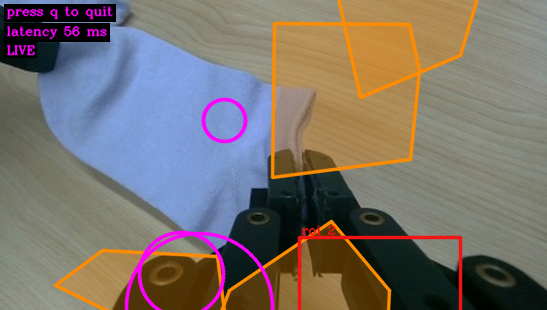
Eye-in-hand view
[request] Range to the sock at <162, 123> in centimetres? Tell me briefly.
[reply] Looks like 14.7 cm.
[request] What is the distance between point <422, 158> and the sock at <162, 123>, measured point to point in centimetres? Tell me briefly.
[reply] Somewhere around 14.8 cm.
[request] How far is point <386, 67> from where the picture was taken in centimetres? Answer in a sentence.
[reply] I'd say 19.5 cm.
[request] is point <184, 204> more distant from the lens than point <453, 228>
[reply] no
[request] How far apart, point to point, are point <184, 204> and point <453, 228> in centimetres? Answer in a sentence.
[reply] I'd say 13.6 cm.
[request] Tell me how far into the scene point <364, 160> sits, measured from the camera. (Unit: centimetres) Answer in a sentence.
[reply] I'd say 16.7 cm.
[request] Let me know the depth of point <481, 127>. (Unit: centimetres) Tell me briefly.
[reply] Looks like 16.8 cm.
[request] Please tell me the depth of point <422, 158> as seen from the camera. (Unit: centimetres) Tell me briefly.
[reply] About 16.4 cm.
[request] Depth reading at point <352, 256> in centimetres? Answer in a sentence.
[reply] The depth is 7.0 cm.
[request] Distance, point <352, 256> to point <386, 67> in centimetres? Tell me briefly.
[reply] 16.3 cm or so.
